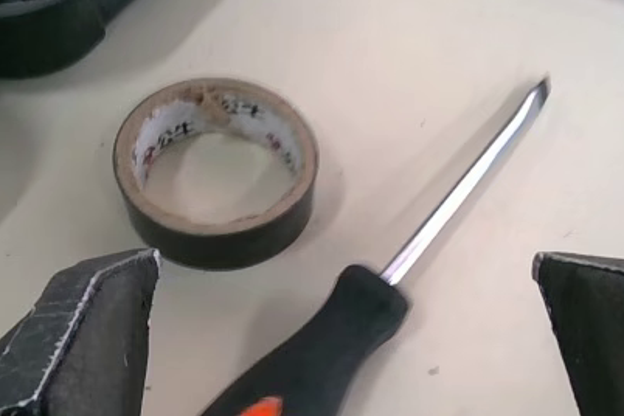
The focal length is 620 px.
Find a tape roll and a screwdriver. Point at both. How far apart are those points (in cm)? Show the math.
Tape roll: at (185, 110), depth ≈ 16.6 cm
Screwdriver: at (300, 382), depth ≈ 12.4 cm
Difference across the image ≈ 7.1 cm
Depth difference = 16.6 - 12.4 = 4.2 cm
Straight-line distance = √(difference across the image² + depth difference²) = √(7.1² + 4.2²) = 8.2 cm
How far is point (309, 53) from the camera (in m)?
0.20
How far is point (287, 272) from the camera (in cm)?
15.7
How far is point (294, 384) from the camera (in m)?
0.12
